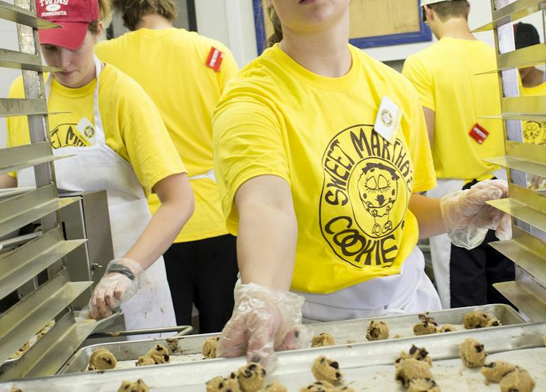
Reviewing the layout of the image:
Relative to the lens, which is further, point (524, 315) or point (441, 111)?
point (441, 111)

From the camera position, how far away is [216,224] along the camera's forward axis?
9.60 feet

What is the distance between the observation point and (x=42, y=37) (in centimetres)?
232

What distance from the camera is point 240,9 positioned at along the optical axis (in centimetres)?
644

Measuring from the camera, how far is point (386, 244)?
5.76 feet

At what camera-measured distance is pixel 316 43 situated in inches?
66.7

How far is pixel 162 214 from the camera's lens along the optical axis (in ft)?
7.24

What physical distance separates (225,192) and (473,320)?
58cm

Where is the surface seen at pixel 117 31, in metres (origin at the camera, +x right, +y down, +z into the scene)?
(-1.46, -1.56, 6.97)

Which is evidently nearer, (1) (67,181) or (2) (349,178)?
(2) (349,178)

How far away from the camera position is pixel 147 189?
2.38 m

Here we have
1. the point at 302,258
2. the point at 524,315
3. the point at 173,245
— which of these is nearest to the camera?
the point at 524,315

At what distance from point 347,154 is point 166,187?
757mm

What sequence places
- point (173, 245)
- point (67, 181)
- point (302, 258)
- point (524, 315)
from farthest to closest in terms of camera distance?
point (173, 245)
point (67, 181)
point (302, 258)
point (524, 315)

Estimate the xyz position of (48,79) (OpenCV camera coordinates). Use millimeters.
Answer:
(-762, -397, 2536)

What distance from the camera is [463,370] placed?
1145 mm

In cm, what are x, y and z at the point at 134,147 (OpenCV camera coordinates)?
(-43, -15, 233)

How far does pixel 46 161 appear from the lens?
1.46 metres

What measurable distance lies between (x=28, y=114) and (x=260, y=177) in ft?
1.52

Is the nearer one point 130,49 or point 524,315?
point 524,315

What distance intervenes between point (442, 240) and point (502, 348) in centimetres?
247

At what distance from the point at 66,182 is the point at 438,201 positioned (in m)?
1.18

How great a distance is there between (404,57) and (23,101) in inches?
201
